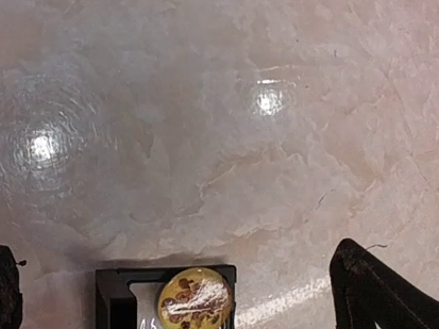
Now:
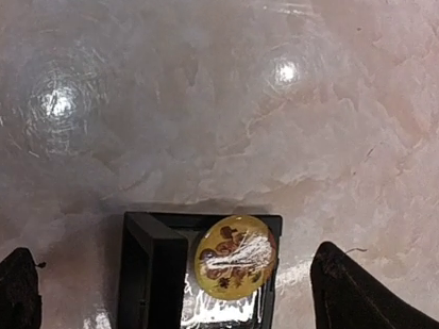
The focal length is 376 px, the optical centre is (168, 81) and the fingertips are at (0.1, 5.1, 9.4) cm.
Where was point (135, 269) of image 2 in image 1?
[102, 321]
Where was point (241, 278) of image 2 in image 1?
[201, 321]
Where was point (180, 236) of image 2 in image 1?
[131, 295]
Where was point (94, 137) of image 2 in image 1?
[66, 207]
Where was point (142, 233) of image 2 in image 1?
[105, 293]
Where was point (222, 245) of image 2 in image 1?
[181, 294]
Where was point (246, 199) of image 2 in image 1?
[203, 252]
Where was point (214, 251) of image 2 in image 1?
[174, 300]
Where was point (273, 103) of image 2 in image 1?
[224, 166]
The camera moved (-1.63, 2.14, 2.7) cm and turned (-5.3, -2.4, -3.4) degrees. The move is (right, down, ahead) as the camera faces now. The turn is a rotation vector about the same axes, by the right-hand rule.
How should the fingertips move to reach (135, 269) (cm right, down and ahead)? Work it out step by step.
In image 1: (102, 321)
Lens distortion: too large to triangulate
Depth by eye ≈ 15.4 cm
Right of the camera ≈ -1.5 cm
Down from the camera ≈ 8.4 cm
Offset = (right, down, depth) - fingertips = (-1.5, 8.4, 15.4) - (0.1, 5.1, 9.4) = (-1.6, 3.3, 6.0) cm
Between the fingers? no
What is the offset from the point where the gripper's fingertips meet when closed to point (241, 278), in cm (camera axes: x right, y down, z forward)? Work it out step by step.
In image 1: (201, 321)
Lens distortion: too large to triangulate
Depth by eye ≈ 16.0 cm
Right of the camera ≈ 3.5 cm
Down from the camera ≈ 9.3 cm
Offset = (right, down, depth) - fingertips = (3.5, 9.3, 16.0) - (0.1, 5.1, 9.4) = (3.4, 4.2, 6.6) cm
Between the fingers? no
